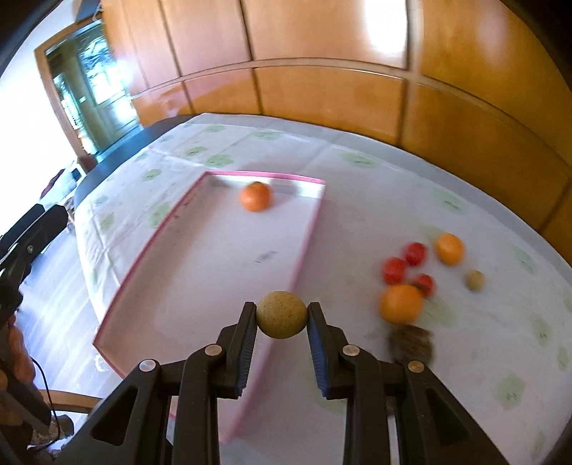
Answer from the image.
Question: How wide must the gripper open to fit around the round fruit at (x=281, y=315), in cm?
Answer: 2.7 cm

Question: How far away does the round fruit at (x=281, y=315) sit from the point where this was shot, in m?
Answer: 0.107 m

